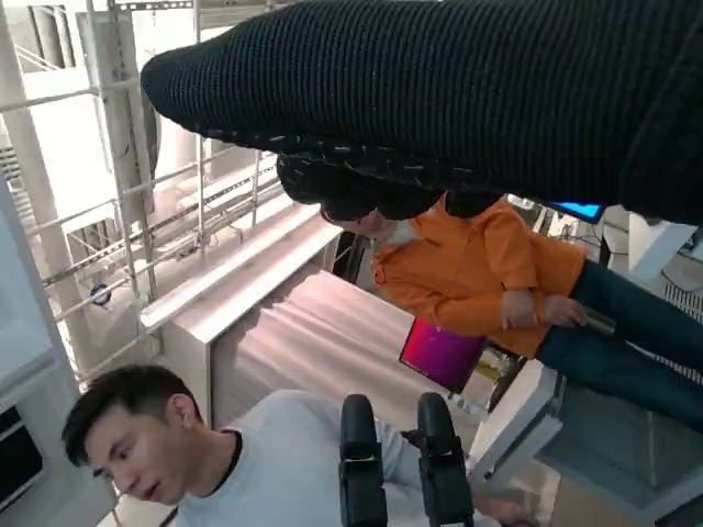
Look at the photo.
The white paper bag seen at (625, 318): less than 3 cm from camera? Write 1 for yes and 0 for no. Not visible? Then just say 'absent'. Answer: absent
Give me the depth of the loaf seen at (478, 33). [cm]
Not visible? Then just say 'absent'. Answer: absent
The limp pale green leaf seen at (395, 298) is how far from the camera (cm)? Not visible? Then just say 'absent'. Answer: absent
